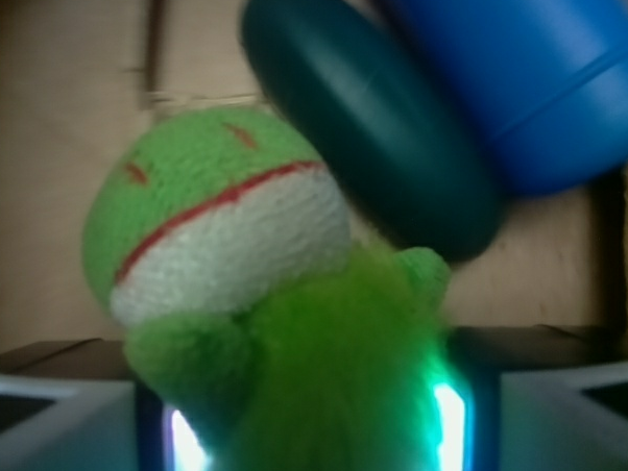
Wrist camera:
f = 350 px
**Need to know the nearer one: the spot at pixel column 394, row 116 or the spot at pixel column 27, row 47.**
the spot at pixel column 394, row 116

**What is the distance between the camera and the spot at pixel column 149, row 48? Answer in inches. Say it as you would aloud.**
three inches

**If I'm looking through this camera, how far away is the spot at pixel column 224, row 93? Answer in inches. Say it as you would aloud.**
three inches

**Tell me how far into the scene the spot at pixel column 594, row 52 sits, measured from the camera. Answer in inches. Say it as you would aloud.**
two inches

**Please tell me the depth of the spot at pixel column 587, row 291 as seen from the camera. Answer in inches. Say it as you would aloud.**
three inches

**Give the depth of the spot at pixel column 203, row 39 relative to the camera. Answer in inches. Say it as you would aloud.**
three inches

